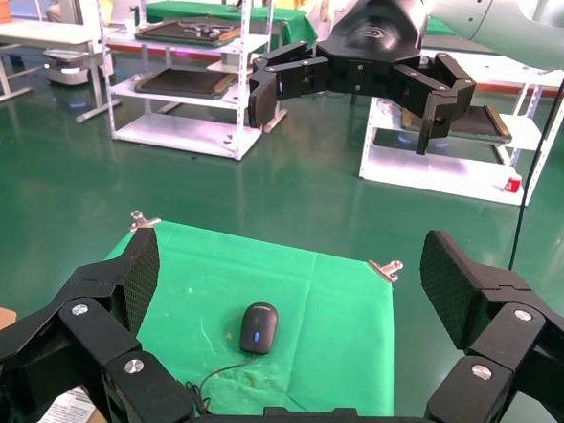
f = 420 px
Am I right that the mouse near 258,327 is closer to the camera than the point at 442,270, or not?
Nope
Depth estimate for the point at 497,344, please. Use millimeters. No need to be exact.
95
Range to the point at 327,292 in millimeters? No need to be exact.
816
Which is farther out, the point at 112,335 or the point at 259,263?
point at 259,263
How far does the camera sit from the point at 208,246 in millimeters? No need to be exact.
906
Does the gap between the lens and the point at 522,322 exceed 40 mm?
Yep
